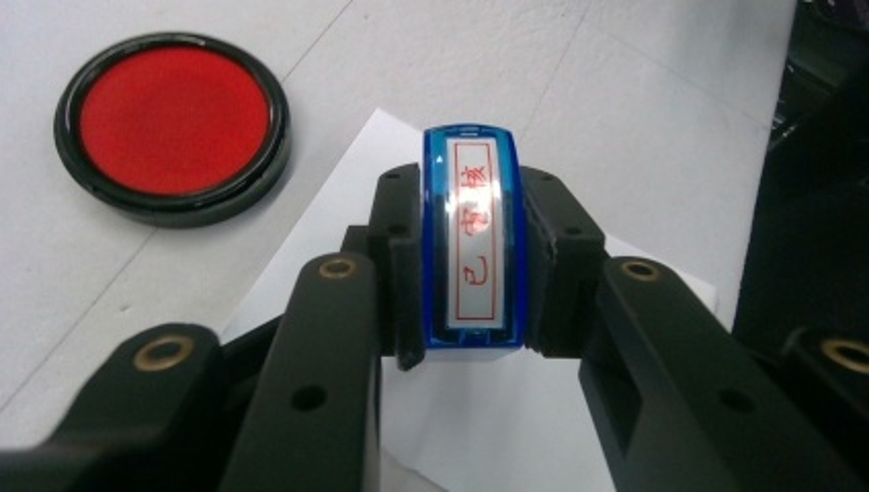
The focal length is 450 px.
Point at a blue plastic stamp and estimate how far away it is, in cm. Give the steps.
Pixel: (472, 187)
Endpoints: (474, 126), (474, 345)
Size in pixels = 345 - 126 = 219 px
Real size ≈ 5.2 cm
Depth = focal length · real size / size in pixels = 450 · 5.2 / 219 = 10.7 cm
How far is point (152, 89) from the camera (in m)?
0.145
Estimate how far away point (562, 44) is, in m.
0.206
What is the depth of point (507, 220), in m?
0.098
